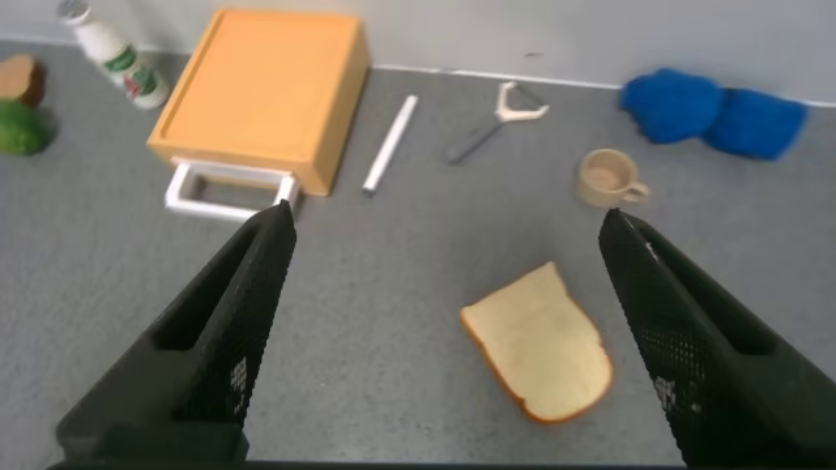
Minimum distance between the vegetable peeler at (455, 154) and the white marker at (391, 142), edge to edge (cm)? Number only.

5.9

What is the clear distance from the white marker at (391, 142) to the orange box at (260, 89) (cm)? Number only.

3.5

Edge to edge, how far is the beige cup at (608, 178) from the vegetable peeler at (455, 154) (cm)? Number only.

8.7

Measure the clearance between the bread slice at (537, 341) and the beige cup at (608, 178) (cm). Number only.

8.4

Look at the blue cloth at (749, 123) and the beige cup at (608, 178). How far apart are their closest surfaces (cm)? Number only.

9.6

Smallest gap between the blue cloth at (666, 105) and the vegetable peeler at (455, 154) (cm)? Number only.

8.1

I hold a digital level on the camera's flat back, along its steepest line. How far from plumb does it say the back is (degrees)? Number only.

66

